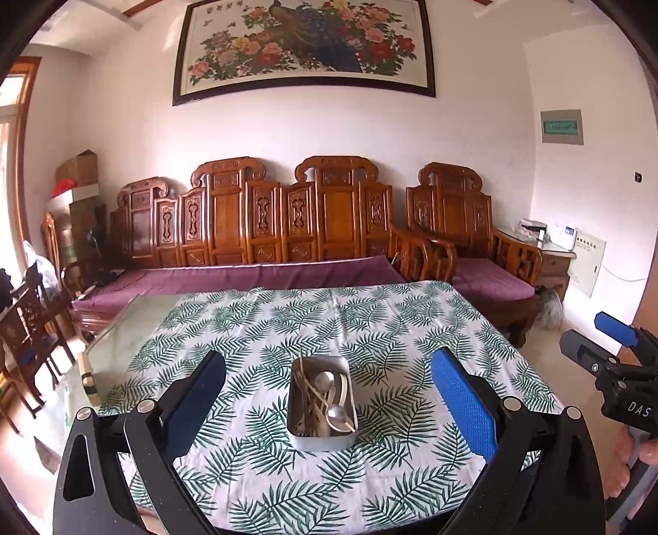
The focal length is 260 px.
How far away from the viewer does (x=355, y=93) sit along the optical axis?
1.39m

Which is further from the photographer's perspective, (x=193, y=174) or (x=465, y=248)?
(x=465, y=248)

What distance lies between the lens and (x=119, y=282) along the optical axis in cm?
125.9

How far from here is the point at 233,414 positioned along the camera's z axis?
433mm

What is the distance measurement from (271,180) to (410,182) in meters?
0.92

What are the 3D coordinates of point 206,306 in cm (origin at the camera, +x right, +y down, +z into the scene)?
(-43.9, 13.6, 83.6)

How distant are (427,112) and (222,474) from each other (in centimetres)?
201.5

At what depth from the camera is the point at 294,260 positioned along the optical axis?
62.78 inches

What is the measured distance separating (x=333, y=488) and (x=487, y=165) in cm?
209.4

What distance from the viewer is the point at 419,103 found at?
141.6 centimetres

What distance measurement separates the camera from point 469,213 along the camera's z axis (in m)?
1.60

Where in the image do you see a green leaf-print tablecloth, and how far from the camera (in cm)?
(371, 321), 76.6 cm

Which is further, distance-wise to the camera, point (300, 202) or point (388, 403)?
point (300, 202)

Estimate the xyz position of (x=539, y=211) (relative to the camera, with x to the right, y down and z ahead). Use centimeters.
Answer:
(179.5, -50.6, 160.0)

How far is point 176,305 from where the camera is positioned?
837 millimetres

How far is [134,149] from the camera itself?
4.429 feet

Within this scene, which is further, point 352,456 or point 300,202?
point 300,202

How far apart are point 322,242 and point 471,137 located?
1.36 metres
